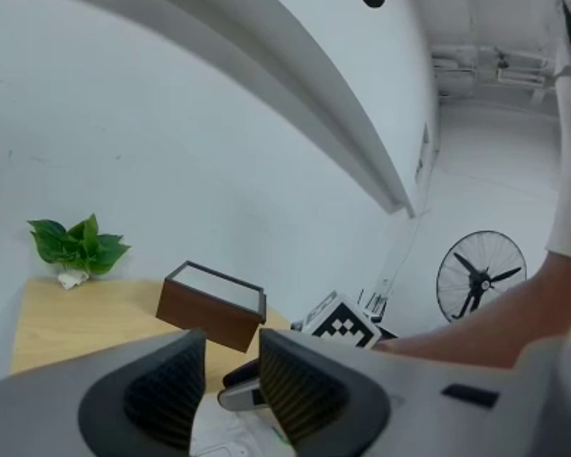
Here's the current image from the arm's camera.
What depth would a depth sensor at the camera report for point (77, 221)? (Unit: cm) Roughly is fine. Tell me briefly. Point (77, 221) sits about 33 cm away.
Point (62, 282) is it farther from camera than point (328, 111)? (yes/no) No.
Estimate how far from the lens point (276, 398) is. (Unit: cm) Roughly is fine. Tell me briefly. The depth is 8 cm.
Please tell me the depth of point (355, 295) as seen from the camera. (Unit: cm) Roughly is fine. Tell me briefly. Estimated at 205 cm.
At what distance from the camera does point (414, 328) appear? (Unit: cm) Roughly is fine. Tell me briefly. Approximately 228 cm.
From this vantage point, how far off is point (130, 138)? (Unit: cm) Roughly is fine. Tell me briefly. Point (130, 138) sits about 37 cm away.
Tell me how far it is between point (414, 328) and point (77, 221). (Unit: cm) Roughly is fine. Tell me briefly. It comes to 297 cm.
